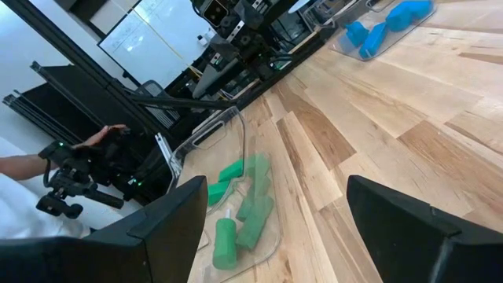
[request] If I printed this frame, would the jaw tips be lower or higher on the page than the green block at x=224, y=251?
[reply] The jaw tips are higher in the frame.
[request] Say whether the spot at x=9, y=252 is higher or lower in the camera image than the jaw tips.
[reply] The spot at x=9, y=252 is lower in the camera image.
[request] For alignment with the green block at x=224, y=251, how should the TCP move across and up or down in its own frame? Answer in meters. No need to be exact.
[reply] Shift 0.05 m to the left and 0.18 m down.
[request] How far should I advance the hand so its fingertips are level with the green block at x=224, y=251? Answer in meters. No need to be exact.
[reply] Still 0.15 m.
